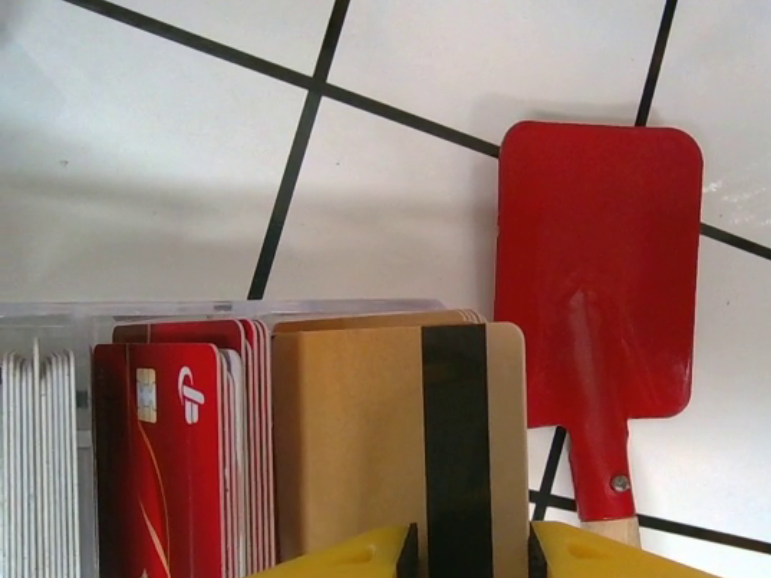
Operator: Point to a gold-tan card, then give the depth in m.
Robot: (359,425), 0.093 m
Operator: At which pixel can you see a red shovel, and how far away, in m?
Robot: (596,268), 0.170 m
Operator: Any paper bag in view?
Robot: nope
